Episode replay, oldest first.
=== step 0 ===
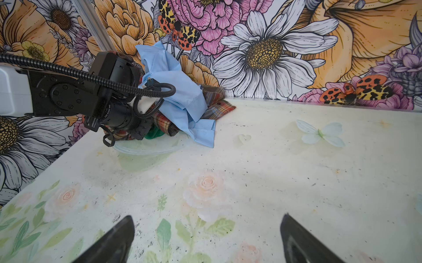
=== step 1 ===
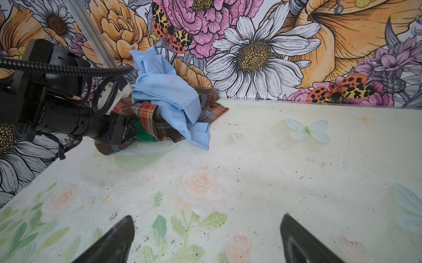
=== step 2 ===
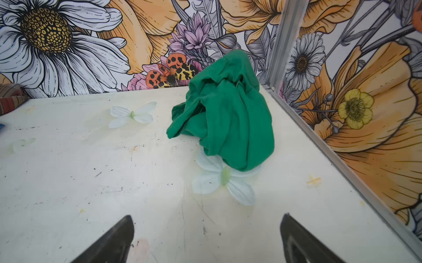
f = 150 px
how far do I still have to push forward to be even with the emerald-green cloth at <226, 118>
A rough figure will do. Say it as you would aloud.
eleven centimetres
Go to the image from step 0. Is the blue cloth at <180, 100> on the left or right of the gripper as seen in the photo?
left
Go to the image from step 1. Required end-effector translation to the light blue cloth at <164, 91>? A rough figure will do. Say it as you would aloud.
twelve centimetres left, one centimetre up and forty centimetres forward
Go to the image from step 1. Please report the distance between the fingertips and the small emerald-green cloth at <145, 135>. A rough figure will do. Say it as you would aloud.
forty-three centimetres
